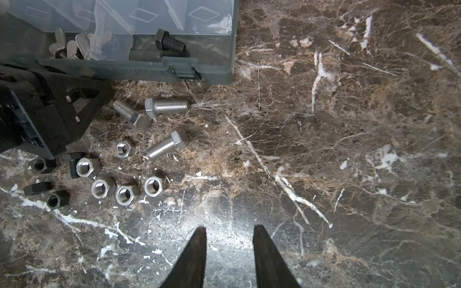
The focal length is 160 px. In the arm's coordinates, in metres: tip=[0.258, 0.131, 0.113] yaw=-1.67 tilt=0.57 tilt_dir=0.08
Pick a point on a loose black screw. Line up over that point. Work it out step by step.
Loose black screw: pixel (72, 165)
Where the gripper would land: (240, 196)
Offset right in the picture ≈ -0.220 m
Offset up in the picture ≈ 0.033 m
Picture right, in the arm's axes = (cos(yaw), sin(yaw)) = (cos(-1.67), sin(-1.67)) = (-0.099, -0.995)
Picture up, in the arm's axes = (-sin(yaw), cos(yaw)) = (0.995, -0.099)
Move = offset right × picture right + offset up × picture up = -0.220 × (-0.099, -0.995) + 0.033 × (0.995, -0.099) = (0.055, 0.216) m
New position = tip + move = (0.258, 0.131) + (0.055, 0.216) = (0.313, 0.347) m
Distance to move = √(0.055² + 0.216²) = 0.223 m
Already lined up (within 0.02 m)? 0.223 ≥ 0.02, so no
